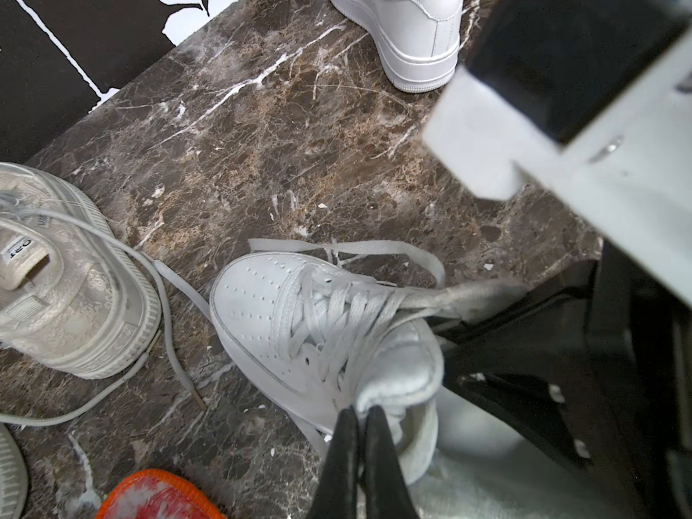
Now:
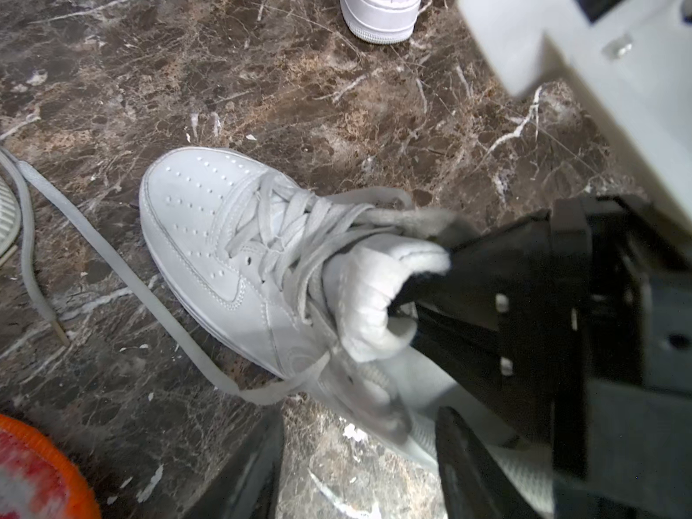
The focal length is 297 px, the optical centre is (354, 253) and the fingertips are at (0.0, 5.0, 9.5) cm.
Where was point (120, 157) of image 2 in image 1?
[223, 243]
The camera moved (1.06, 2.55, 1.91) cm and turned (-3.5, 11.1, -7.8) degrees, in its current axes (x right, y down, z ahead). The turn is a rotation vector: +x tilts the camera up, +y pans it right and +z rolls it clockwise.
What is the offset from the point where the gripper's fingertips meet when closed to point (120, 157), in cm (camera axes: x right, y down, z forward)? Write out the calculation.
Match in image 1: (223, 243)
Lens distortion: small, but non-square pixels can throw off triangulation
Depth ≈ 23.1 cm
Right of the camera ≈ -18.3 cm
Down from the camera ≈ -7.0 cm
From the fingertips = (right, down, depth) - fingertips = (-18.3, -7.0, 23.1) - (0.0, 5.0, 9.5) = (-18.3, -12.0, 13.6) cm
If I closed now, would that point be between the fingertips? no
